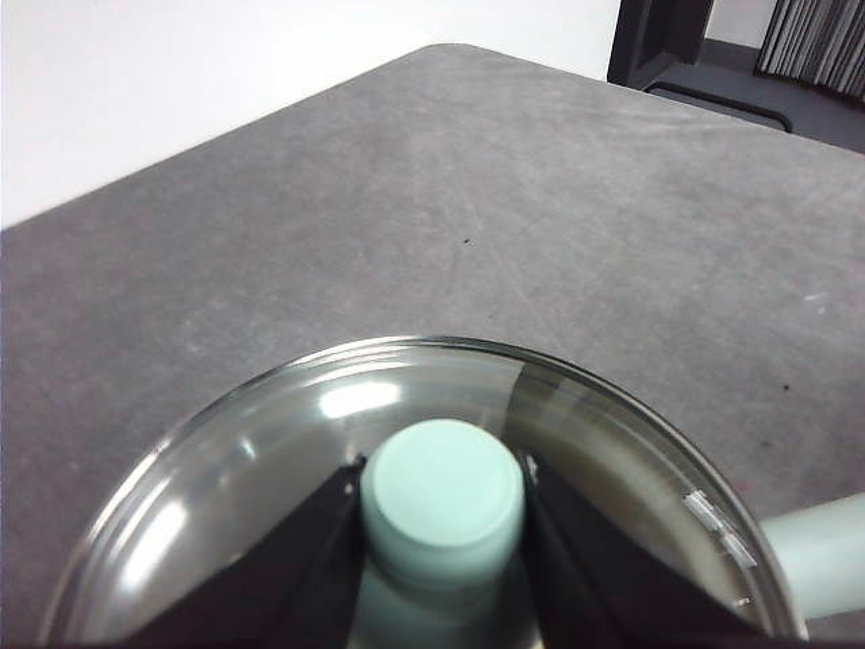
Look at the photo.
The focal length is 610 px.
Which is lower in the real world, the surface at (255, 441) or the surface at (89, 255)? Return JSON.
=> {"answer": "surface at (89, 255)"}
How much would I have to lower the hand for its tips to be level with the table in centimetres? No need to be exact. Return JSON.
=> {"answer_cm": 18}
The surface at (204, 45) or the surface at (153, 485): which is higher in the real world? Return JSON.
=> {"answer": "surface at (153, 485)"}
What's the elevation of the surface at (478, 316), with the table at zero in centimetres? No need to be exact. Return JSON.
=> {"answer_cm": 0}
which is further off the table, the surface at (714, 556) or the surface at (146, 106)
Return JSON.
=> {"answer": "surface at (714, 556)"}
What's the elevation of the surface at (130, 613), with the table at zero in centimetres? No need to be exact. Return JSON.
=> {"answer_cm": 13}
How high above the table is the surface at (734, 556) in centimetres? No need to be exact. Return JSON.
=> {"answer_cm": 14}
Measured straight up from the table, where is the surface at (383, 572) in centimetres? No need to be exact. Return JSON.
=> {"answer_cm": 18}
